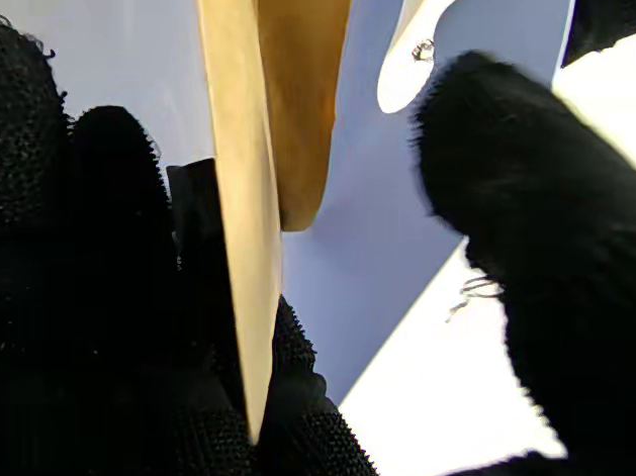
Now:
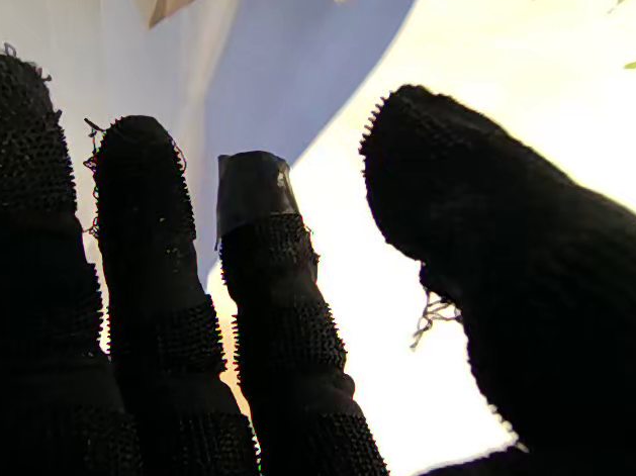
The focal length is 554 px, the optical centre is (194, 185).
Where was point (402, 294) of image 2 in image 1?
[489, 402]
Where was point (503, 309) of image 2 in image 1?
on the gripper
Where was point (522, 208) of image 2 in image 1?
on the gripper
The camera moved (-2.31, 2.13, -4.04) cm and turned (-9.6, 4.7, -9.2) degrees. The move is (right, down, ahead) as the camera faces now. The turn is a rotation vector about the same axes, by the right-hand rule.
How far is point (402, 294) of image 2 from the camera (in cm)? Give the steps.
In image 1: (489, 402)
Lens distortion: small
Without the rotation = (489, 402) rotated by (9.6, -4.7, 9.2) degrees = (392, 332)
Disparity in y = 332 - 294 = 38 px
Pixels from centre = 332 - 185 = 147 px
Depth = (focal length * move down - pixels from centre * move ahead) / disparity = (554 * 2.13 - 147 * (-4.04)) / 38 = (1180.02 - (-593.88)) / 38 = 1773.9 / 38 = 46.7 cm
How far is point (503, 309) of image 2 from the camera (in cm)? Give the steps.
In image 1: it moves with the camera, so can't triangulate
Depth by eye ~ 6.2 cm
